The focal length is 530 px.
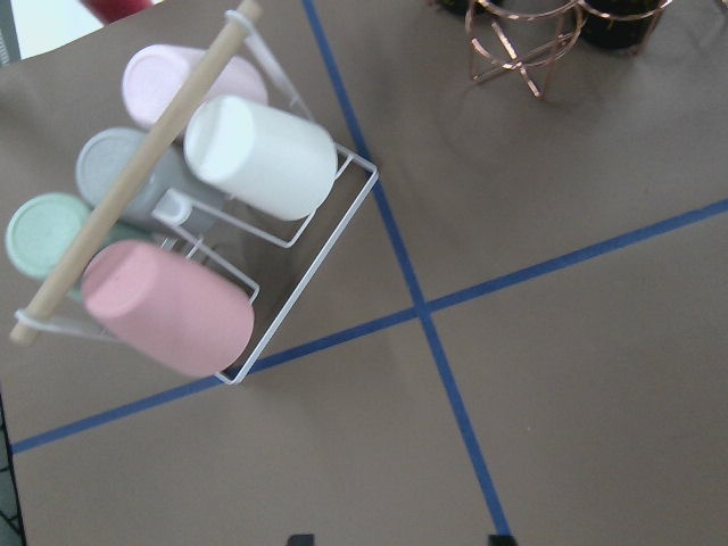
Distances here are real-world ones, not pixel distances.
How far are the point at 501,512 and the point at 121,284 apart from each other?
30.9 centimetres

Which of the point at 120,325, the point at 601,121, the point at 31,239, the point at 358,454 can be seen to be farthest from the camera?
the point at 601,121

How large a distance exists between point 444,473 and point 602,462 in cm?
11.5

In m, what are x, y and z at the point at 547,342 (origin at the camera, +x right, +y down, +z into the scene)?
(0.143, 0.052, 0.412)

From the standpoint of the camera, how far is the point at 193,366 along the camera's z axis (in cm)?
36.7

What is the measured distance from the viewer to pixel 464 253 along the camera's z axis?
0.440m

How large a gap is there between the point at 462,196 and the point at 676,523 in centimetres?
29.0

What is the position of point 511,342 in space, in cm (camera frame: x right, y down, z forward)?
(11.6, 5.3, 41.7)

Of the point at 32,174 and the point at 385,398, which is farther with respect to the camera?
the point at 32,174

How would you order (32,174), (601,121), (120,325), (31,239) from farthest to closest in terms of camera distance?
(32,174) → (601,121) → (31,239) → (120,325)

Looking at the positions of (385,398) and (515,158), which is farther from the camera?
(515,158)

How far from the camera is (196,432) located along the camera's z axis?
44.2 cm

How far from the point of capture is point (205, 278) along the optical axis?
0.365m

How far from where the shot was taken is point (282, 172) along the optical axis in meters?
0.345

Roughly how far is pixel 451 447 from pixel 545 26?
14.74 inches

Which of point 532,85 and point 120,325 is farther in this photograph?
point 532,85

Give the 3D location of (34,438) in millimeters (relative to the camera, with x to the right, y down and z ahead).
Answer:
(-291, 144, 466)

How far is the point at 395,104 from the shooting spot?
48.2cm

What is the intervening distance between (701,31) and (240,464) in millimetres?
533

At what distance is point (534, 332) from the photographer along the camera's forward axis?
41.6 cm

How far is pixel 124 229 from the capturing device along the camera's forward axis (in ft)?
1.163

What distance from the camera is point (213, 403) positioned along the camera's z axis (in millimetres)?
446

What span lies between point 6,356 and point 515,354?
1.501 feet
